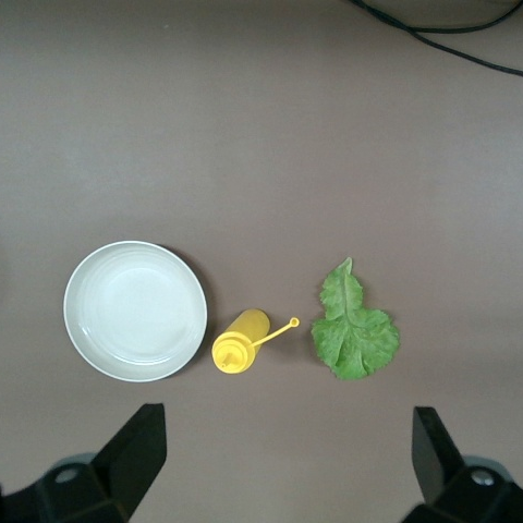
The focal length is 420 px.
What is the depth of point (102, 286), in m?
0.592
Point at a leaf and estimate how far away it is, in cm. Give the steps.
Location: (357, 338)
Edges: (322, 288), (375, 369)
Span in pixels = √((375 − 322)² + (369 − 288)²) = 97 px
Actual span ≈ 14.0 cm
Distance = focal length × actual span / span in pixels = 420 × 14.0 / 97 = 60.6 cm
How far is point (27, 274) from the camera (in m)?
0.600
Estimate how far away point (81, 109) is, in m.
0.577
